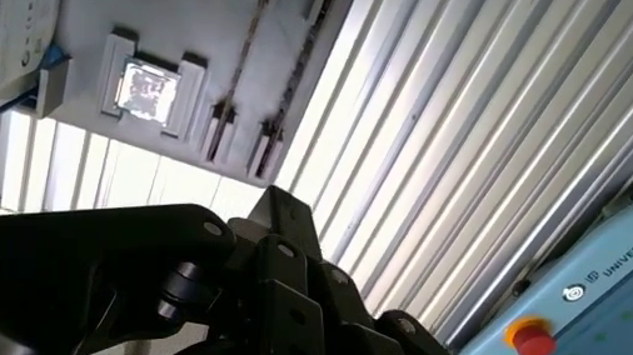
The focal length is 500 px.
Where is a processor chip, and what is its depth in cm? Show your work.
Position in the image: (148, 88)
Endpoints: (120, 83), (174, 101)
Span in the image = √((174 − 120)² + (101 − 83)²) = 57 px
Actual span ≈ 3.7 cm
Distance = focal length × actual span ÷ span in the image = 500 × 3.7 ÷ 57 = 32.5 cm
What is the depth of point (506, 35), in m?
0.321
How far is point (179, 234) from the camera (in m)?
0.105
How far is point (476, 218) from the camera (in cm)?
39.5
